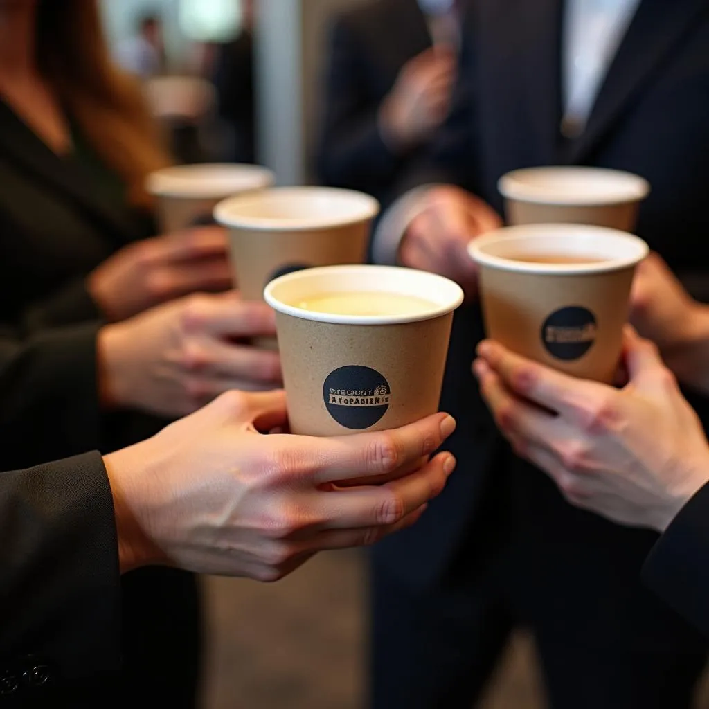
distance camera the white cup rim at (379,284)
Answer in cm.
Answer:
The white cup rim at (379,284) sits 58.5cm from the camera.
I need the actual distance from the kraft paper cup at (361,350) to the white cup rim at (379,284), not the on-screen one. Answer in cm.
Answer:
The kraft paper cup at (361,350) and the white cup rim at (379,284) sit about 7.5cm from each other.
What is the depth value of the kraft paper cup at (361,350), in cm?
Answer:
The kraft paper cup at (361,350) sits 51.8cm from the camera.
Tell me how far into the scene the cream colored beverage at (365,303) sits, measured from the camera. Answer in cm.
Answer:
From the lens, the cream colored beverage at (365,303) is about 57.5cm away.
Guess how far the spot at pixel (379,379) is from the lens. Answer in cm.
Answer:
The depth of the spot at pixel (379,379) is 52.5cm.
